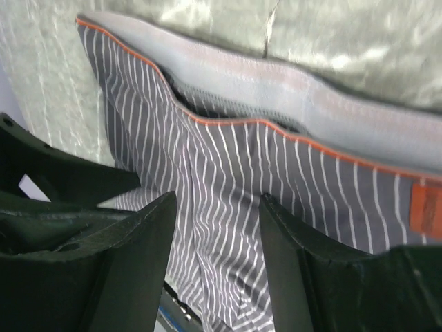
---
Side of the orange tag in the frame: right.
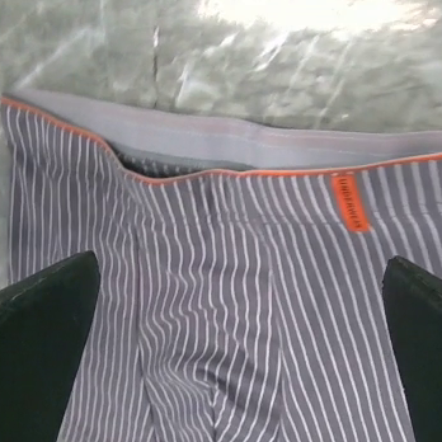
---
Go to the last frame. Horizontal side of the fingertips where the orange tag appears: right
